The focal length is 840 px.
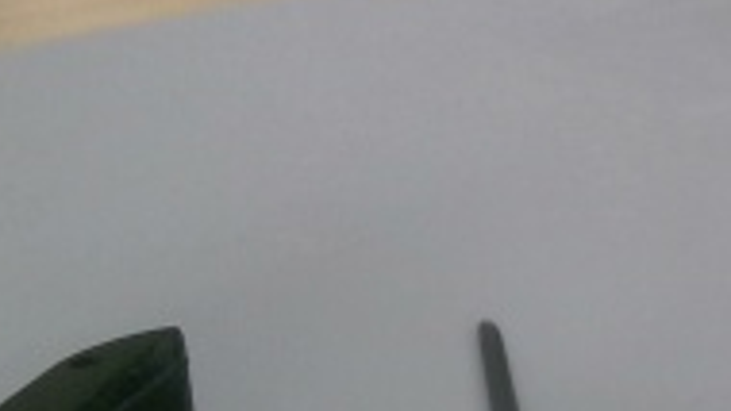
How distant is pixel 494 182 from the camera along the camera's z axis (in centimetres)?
23.3

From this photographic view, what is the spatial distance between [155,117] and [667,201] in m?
0.15

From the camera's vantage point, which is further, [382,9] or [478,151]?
[382,9]

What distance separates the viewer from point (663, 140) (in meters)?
0.25

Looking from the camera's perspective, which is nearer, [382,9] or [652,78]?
[652,78]

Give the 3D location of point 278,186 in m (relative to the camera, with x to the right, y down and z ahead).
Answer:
(-0.022, -0.005, 0.229)

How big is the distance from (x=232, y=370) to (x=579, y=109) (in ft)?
0.46

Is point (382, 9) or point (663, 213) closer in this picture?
point (663, 213)

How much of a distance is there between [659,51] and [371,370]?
0.572 feet

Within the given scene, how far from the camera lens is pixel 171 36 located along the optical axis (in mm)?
282

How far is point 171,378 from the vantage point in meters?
0.08

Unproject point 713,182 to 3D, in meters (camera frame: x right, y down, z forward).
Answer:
(0.103, -0.008, 0.237)

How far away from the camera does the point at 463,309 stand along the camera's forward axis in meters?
0.20

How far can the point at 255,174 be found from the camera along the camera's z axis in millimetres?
232

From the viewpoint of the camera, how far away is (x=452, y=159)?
0.789 ft

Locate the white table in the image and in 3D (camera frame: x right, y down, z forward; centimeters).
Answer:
[271, 170], at (-2.4, -0.9, 23.4)

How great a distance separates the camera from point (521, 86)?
270mm

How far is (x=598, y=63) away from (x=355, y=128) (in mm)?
92
